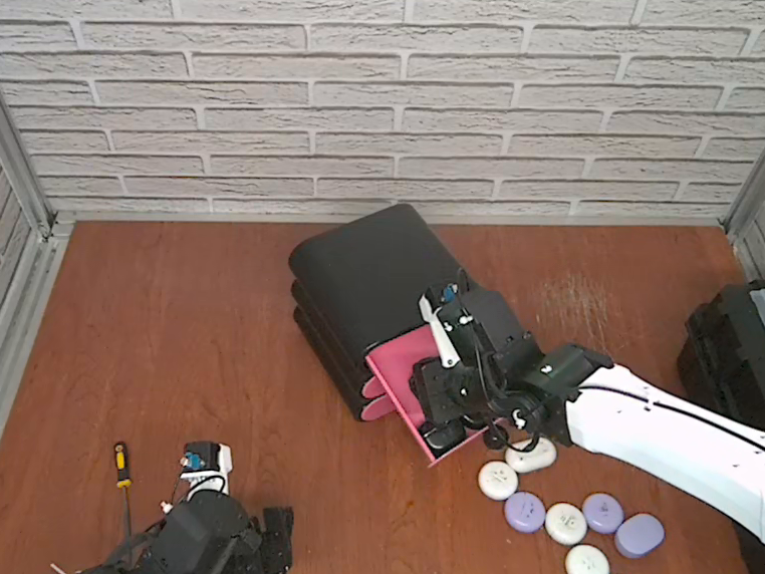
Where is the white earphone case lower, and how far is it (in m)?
(586, 566), 0.853 m
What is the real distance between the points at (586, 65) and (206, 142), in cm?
58.5
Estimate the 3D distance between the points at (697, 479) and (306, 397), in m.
0.584
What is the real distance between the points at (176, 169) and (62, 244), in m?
0.232
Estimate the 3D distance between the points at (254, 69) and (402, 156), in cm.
27.4
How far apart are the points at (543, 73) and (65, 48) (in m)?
0.684
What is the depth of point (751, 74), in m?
1.052
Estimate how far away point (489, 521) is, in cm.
90.4
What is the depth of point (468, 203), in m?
1.243
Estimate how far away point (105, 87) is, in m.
1.069
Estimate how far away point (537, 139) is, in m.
1.150
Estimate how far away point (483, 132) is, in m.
1.135
